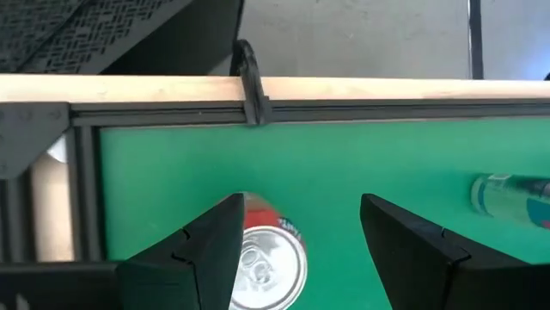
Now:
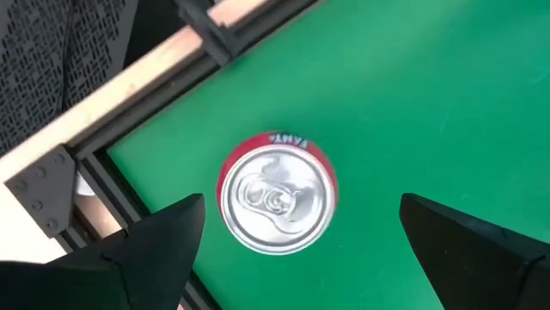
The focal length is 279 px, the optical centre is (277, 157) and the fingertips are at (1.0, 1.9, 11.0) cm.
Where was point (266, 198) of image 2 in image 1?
[255, 267]
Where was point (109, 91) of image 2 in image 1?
[135, 83]
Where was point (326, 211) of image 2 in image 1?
[290, 296]
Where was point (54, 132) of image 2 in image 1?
[59, 85]
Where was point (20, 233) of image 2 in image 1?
out of view
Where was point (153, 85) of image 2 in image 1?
[182, 105]
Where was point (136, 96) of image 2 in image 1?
[162, 104]
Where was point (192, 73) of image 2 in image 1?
[221, 115]
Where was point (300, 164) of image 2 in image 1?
[290, 252]
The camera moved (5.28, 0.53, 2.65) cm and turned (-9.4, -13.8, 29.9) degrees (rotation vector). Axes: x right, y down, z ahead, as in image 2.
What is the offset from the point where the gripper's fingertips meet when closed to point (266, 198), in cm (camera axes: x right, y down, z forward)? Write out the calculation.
In image 1: (255, 267)
Lens distortion: small
Corrected for the turn = (255, 267) rotated by (9.4, 13.8, -29.9) degrees = (365, 201)
Parallax in x = 365 - 266 = 99 px
Pixels from centre = 365 - 277 = 88 px
Depth = (focal length * move right - pixels from centre * move ahead) / parallax = (279 * 5.28 - 88 * 2.65) / 99 = (1473.12 - 233.2) / 99 = 1239.92 / 99 = 12.5 cm
Right of the camera = (x - centre x) * depth / focal length = (266 - 277) * 12.5 / 279 = -0.5 cm
Down from the camera = (y - centre y) * depth / focal length = (198 - 157) * 12.5 / 279 = 1.8 cm
From the fingertips = (right, down, depth) - fingertips = (-0.5, 1.8, 12.5) - (1.0, 1.9, 11.0) = (-1.5, -0.1, 1.5) cm
Would the fingertips close on that exact spot? maybe
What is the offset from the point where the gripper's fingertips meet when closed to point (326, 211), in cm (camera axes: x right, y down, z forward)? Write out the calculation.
In image 1: (290, 296)
Lens distortion: small
Corrected for the turn = (290, 296) rotated by (9.4, 13.8, -29.9) degrees = (412, 210)
Parallax in x = 412 - 326 = 86 px
Pixels from centre = 412 - 277 = 135 px
Depth = (focal length * move right - pixels from centre * move ahead) / parallax = (279 * 5.28 - 135 * 2.65) / 86 = (1473.12 - 357.75) / 86 = 1115.37 / 86 = 13.0 cm
Right of the camera = (x - centre x) * depth / focal length = (326 - 277) * 13.0 / 279 = 2.3 cm
Down from the camera = (y - centre y) * depth / focal length = (211 - 157) * 13.0 / 279 = 2.5 cm
From the fingertips = (right, down, depth) - fingertips = (2.3, 2.5, 13.0) - (1.0, 1.9, 11.0) = (1.3, 0.6, 2.0) cm
Would the fingertips close on that exact spot? no
